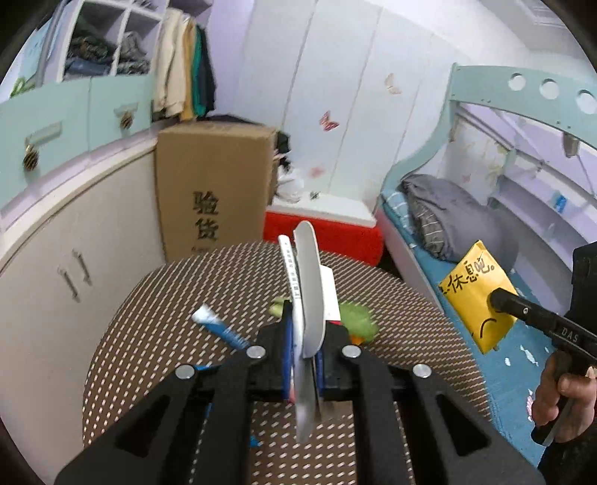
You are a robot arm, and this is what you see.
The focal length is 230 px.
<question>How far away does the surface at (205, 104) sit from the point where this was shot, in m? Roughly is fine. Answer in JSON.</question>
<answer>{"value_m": 0.84}</answer>
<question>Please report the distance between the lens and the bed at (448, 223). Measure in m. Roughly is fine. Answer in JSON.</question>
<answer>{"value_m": 1.03}</answer>
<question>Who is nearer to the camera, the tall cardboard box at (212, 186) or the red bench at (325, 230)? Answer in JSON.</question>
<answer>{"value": "tall cardboard box"}</answer>
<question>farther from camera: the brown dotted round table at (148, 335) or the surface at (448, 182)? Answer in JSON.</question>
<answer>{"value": "surface at (448, 182)"}</answer>
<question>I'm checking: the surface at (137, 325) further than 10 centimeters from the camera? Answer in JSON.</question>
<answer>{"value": true}</answer>
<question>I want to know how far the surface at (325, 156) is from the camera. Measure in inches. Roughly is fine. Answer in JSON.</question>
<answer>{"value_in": 56}</answer>
